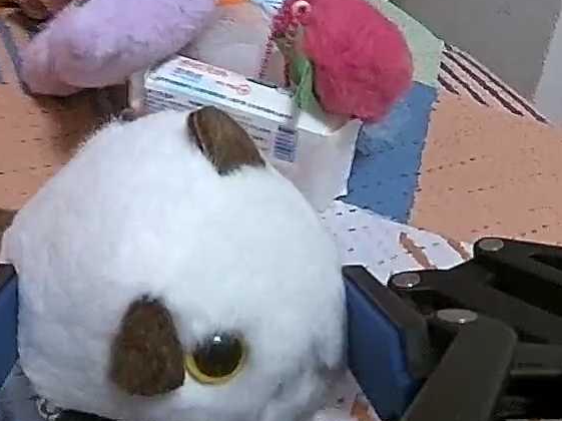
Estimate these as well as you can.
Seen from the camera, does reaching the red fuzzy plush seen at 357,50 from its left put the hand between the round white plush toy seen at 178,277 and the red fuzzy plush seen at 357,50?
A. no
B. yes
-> B
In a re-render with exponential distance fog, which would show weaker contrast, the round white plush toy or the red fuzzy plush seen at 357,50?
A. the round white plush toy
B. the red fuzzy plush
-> B
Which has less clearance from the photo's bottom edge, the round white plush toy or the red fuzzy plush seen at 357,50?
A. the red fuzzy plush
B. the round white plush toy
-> B
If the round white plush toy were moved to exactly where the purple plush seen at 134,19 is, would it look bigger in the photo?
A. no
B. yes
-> A
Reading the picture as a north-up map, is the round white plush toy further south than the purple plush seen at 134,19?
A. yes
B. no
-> A
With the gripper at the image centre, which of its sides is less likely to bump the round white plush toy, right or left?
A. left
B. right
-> B
